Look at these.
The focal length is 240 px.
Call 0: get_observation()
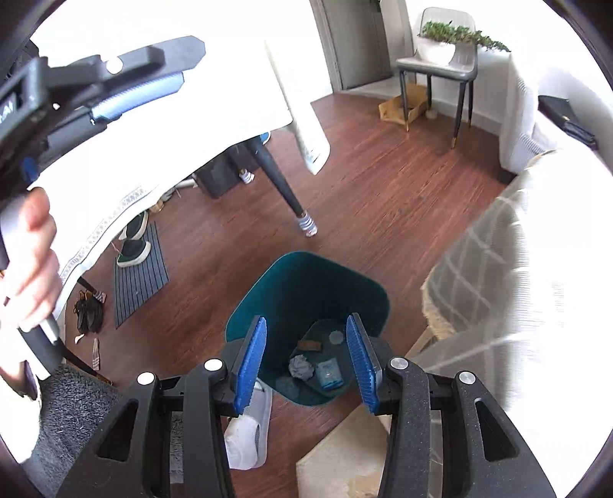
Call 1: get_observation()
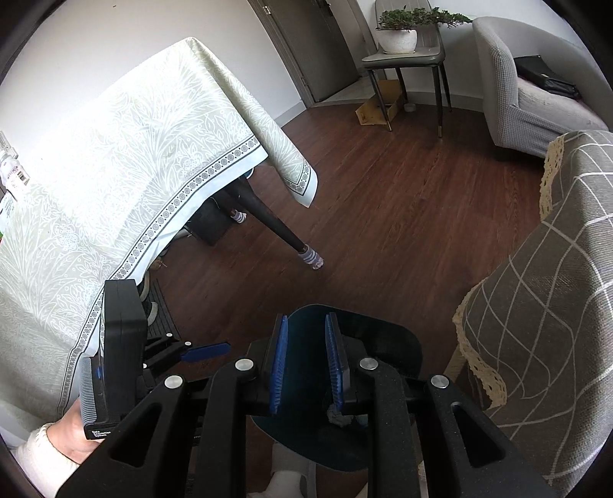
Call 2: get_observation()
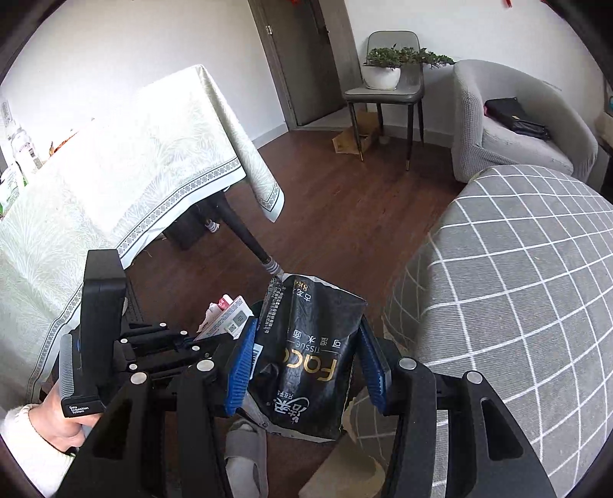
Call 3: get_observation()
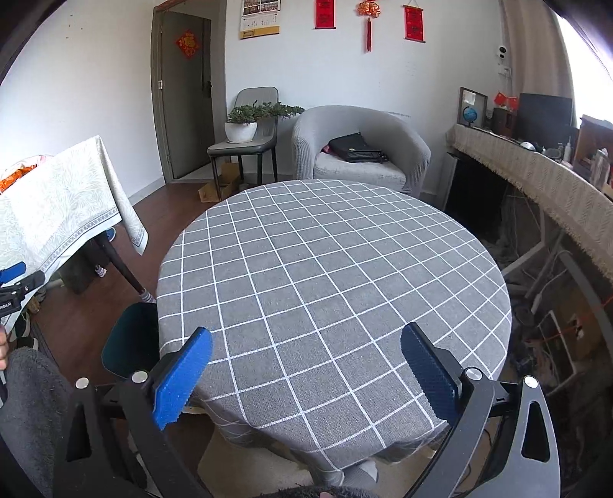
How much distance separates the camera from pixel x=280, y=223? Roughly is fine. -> About 35 centimeters from the camera.
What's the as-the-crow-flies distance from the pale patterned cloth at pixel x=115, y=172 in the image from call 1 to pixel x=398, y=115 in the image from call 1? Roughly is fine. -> Around 149 centimeters, point to point.
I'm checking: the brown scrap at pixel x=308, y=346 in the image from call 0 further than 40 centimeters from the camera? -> yes
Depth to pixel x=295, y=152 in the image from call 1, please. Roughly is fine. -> It's 42 centimeters away.
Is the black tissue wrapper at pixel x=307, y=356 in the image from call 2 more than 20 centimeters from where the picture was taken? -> no
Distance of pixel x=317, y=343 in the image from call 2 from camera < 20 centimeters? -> yes
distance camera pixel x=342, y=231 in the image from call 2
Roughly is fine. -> Somewhere near 94 centimeters.
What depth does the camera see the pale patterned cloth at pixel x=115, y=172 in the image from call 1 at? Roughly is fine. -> It's about 25 centimeters away.
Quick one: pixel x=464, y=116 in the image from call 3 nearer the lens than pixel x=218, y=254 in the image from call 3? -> no
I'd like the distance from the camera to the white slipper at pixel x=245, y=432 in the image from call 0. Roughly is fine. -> Roughly 42 centimeters from the viewpoint.
